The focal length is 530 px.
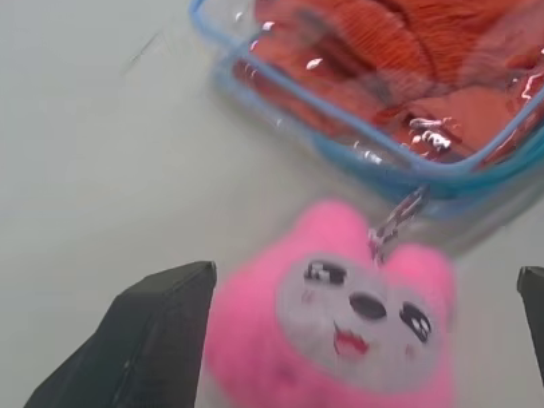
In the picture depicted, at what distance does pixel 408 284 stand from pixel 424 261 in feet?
0.062

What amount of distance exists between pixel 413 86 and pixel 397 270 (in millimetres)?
104

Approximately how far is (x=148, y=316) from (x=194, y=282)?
0.062 ft

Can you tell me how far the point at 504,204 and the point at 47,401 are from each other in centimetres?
21.6

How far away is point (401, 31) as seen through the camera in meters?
0.274

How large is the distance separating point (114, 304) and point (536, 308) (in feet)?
0.238

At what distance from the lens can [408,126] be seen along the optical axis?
240 millimetres

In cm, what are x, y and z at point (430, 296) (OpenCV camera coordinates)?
(5.7, 3.3, 18.4)

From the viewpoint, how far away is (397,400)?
0.157 m

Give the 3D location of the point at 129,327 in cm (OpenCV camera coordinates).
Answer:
(-1.9, 1.7, 7.2)

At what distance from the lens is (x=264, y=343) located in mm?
167

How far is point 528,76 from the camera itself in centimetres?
24.4

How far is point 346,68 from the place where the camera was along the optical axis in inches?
10.84

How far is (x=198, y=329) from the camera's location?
3.75 inches

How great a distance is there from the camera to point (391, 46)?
0.885 feet

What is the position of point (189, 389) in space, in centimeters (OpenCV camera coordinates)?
(-1.3, 3.0, 8.6)

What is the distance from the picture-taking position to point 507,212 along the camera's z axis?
22.9 cm

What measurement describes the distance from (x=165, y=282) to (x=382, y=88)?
0.200 metres
